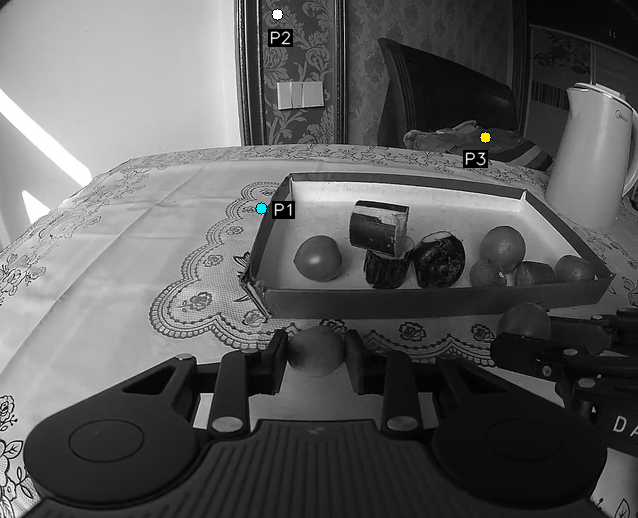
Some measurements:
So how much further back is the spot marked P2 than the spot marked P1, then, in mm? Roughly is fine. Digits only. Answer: 312
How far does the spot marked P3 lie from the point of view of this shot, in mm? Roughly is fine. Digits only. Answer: 1218
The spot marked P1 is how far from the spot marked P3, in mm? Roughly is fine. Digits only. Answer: 1390
